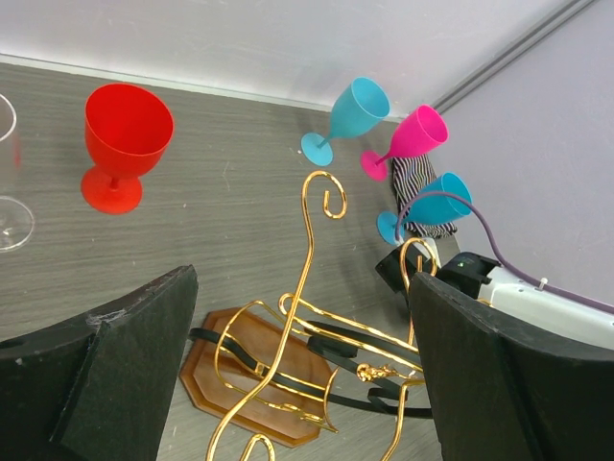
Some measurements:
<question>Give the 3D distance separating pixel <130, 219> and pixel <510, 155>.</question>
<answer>approx 78.7 cm</answer>
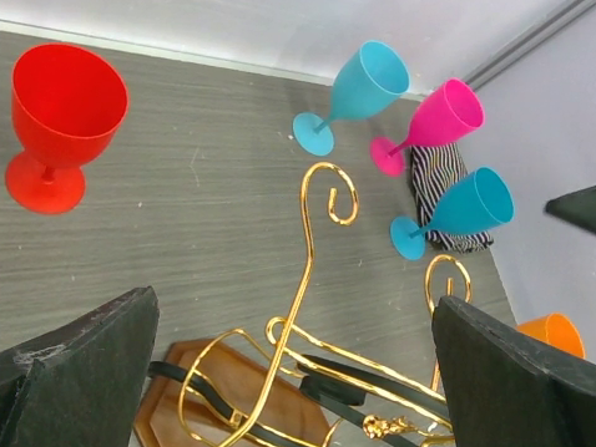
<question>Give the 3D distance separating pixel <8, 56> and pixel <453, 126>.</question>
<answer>approx 55.9 cm</answer>
